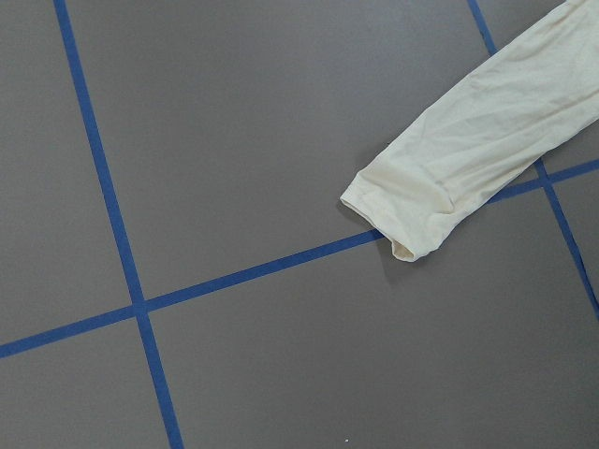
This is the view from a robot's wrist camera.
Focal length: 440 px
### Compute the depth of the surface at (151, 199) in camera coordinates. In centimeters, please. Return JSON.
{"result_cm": 37.9}

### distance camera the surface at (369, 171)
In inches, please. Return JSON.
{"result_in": 15.8}

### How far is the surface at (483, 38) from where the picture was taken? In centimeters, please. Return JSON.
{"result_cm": 45.1}

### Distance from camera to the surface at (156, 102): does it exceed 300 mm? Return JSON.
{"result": true}

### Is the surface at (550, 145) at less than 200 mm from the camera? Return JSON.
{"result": false}

